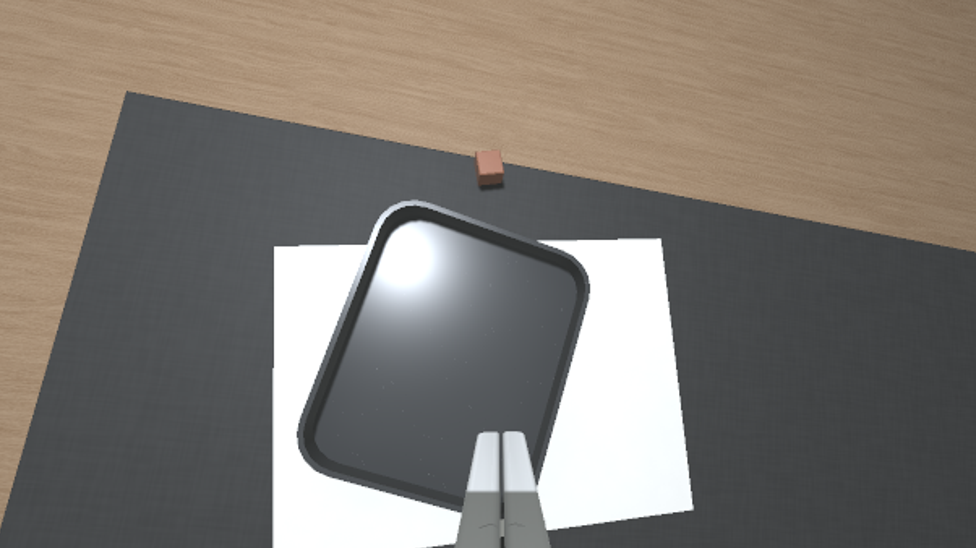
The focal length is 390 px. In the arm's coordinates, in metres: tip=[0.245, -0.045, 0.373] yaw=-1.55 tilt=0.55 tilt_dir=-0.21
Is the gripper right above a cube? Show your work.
Cube: pixel (488, 167)
Spot straight below the gripper: (463, 387)
Offset right in the image: about 0.027 m
Offset up in the image: about 0.222 m
Image right, in the arm's axes = (cos(yaw), sin(yaw)) = (cos(-1.55), sin(-1.55)) = (0.021, -1.000)
Image up, in the arm's axes = (-sin(yaw), cos(yaw)) = (1.000, 0.021)
Move = offset right * image right + offset up * image up = 0.027 * (0.021, -1.000) + 0.222 * (1.000, 0.021) = (0.223, -0.022) m
Goal = tip + move = (0.245, -0.045) + (0.223, -0.022) = (0.468, -0.067) m
Length of the move = sqrt(0.223^2 + (-0.022)^2) = 0.224 m
Lined up (within 0.02 m)? 0.224 >= 0.02, so no
